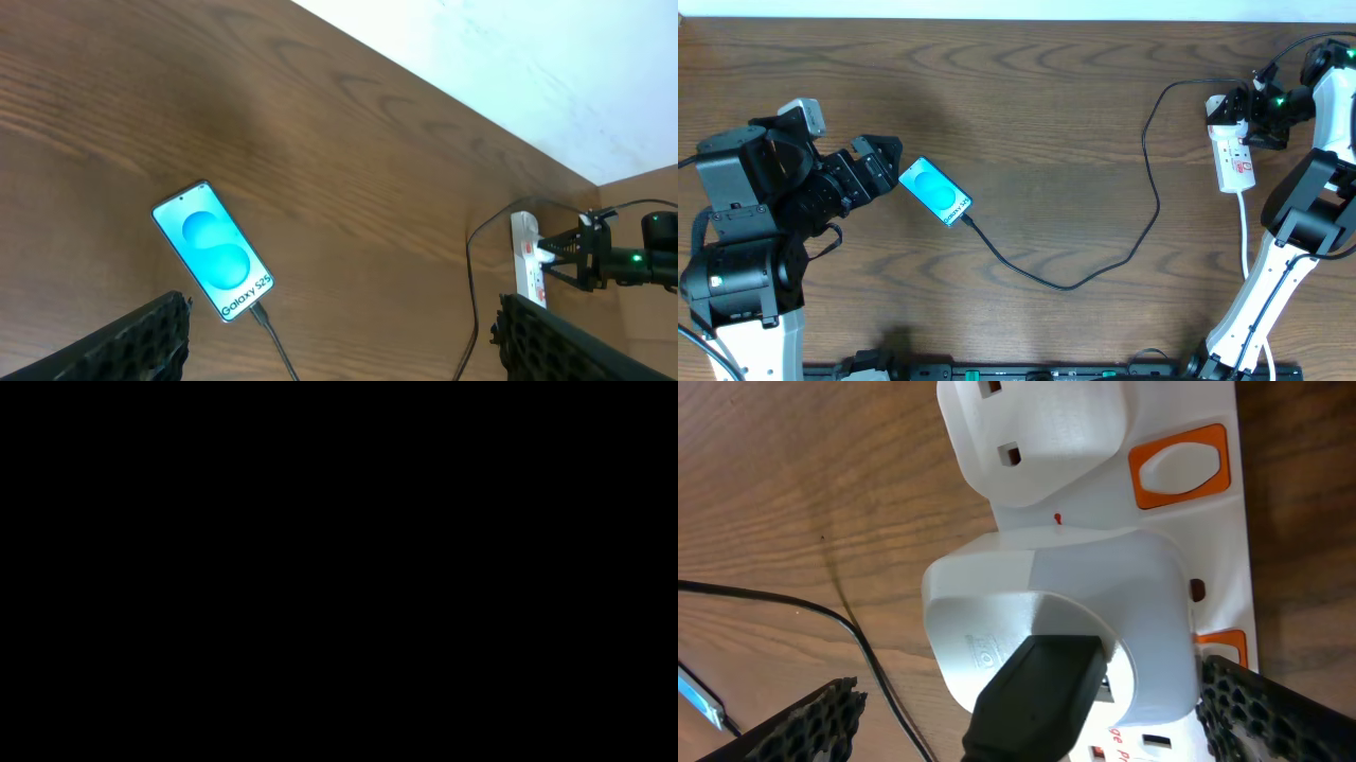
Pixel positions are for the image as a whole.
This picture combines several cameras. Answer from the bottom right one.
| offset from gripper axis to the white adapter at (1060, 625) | 10 millimeters to the right; 32 millimeters up |
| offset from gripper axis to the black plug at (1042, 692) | 5 millimeters to the right; 31 millimeters up |
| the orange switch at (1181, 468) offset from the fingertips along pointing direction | 11 millimeters |
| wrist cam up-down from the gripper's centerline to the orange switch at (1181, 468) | 59 millimeters up |
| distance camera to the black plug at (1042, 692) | 54 millimeters |
